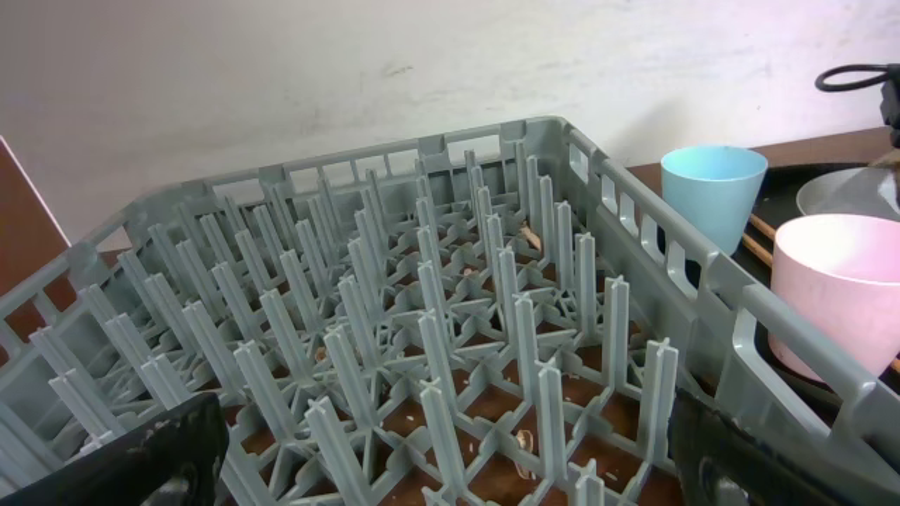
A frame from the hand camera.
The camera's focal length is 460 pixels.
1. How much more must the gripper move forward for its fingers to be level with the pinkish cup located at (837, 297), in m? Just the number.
0.135
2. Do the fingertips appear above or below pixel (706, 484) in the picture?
above
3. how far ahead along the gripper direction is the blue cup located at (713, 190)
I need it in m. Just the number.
0.271
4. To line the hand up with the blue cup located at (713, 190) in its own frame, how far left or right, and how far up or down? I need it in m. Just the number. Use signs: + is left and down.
[-0.205, 0.039]
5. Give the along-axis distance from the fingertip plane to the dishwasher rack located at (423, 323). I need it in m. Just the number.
0.133
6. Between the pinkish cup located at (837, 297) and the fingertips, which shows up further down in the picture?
the fingertips
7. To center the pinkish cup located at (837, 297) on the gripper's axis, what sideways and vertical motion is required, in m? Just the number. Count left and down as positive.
[-0.205, 0.054]
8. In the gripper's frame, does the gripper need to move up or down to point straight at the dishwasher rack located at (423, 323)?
down
